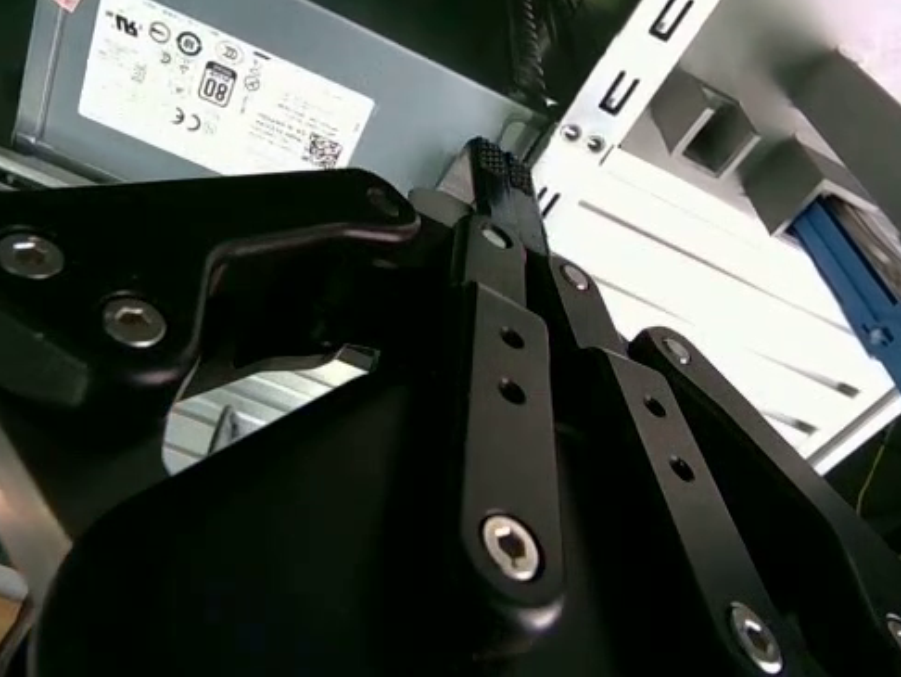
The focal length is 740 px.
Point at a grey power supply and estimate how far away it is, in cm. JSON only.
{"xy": [243, 15], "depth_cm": 19.4}
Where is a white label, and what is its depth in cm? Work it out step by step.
Pixel: (177, 84)
Endpoints: (91, 46), (347, 161)
Apparent size = √((347 - 91)² + (161 - 46)²) = 281 px
Physical size ≈ 7.7 cm
Depth = focal length × physical size / apparent size = 740 × 7.7 / 281 = 20.3 cm
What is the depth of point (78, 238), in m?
0.078
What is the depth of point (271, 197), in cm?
10.2
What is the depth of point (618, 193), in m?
0.399
